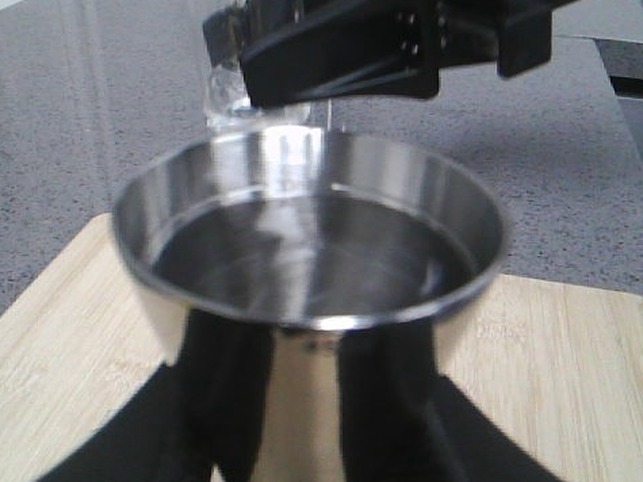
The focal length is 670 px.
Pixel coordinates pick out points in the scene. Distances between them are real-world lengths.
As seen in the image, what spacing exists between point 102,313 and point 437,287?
22.7 cm

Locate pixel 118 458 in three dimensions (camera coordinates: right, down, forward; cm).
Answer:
(-2.2, 2.3, 7.4)

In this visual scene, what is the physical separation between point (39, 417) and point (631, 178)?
38.7 cm

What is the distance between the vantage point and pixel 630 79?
28.80 inches

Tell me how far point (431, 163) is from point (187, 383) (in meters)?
0.045

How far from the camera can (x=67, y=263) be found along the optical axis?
0.319m

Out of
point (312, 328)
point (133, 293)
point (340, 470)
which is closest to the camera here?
point (312, 328)

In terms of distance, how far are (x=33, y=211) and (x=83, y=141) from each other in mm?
92

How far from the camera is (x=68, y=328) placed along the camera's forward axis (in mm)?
283

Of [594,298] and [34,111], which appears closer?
[594,298]

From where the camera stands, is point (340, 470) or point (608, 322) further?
point (608, 322)

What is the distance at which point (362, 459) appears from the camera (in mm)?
86

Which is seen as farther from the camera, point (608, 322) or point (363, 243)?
point (608, 322)

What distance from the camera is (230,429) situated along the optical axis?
0.081 meters

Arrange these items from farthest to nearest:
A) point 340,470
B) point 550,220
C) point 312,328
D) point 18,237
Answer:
point 550,220, point 18,237, point 340,470, point 312,328

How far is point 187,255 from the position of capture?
97mm

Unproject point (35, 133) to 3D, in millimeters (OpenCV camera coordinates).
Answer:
(-205, -77, 471)

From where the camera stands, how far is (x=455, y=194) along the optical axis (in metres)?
0.094

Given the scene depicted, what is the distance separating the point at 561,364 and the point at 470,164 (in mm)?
203

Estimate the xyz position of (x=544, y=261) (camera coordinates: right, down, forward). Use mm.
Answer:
(121, 11, 370)

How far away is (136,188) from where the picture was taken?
0.283 feet

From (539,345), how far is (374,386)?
23.8 cm

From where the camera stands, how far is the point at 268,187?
0.102 meters
